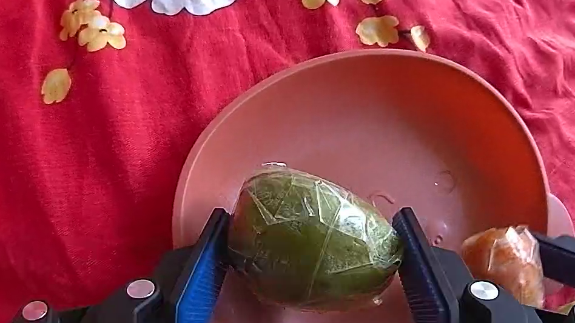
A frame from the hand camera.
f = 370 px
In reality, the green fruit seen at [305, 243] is 5 cm wide.
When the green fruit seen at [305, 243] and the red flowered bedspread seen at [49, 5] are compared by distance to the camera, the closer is the green fruit.
